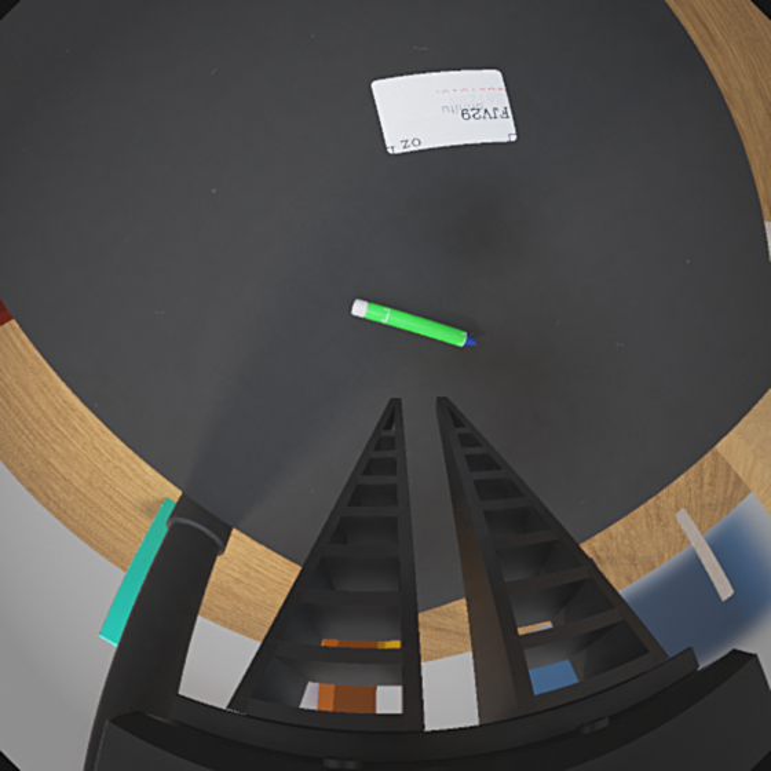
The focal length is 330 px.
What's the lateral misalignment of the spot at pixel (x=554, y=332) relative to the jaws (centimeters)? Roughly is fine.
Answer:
Right 12 centimeters.
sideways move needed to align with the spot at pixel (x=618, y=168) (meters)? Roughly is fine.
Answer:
Right 0.16 meters.
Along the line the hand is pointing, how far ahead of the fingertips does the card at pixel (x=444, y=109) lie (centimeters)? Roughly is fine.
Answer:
12 centimeters.
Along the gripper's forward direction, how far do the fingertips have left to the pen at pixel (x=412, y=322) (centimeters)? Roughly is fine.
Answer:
11 centimeters.
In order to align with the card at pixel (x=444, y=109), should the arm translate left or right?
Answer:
Right.
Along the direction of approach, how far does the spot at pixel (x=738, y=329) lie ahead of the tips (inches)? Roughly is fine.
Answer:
5 inches.
